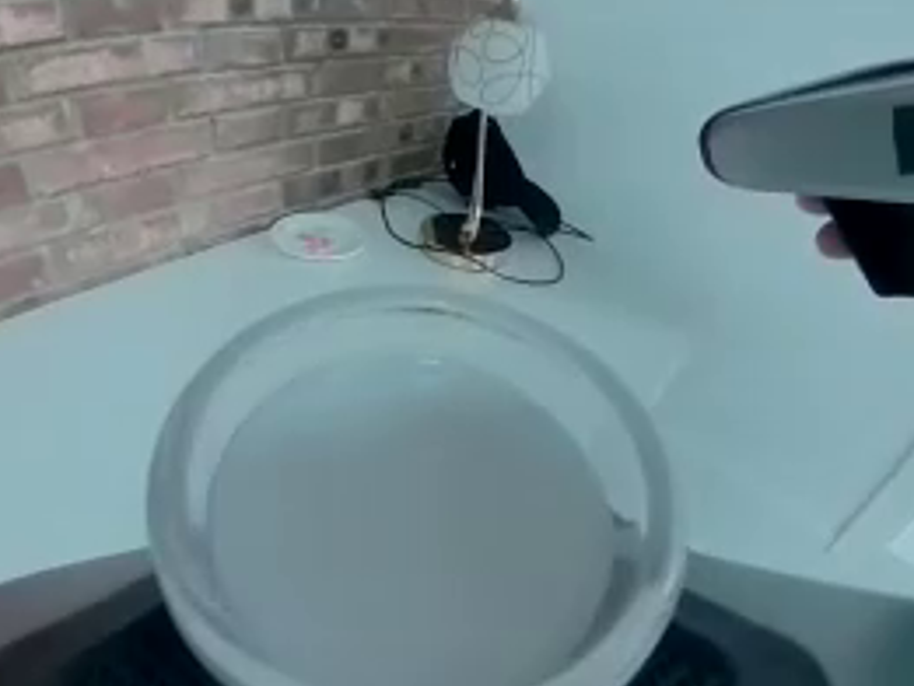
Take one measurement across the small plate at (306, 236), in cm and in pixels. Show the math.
Real size ≈ 13.5 cm
Opposite edges: (274, 238), (362, 238)
Size in pixels = 362 - 274 = 88 px
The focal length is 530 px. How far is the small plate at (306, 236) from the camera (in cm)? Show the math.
Depth = focal length * real size / size in pixels = 530 * 13.5 / 88 = 81.3 cm
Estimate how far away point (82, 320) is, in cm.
59.5
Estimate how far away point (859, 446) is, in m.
0.756
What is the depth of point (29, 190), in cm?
53.9
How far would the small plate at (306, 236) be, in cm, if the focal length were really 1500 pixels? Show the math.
Depth = focal length * real size / size in pixels = 1500 * 13.5 / 88 = 230.1 cm
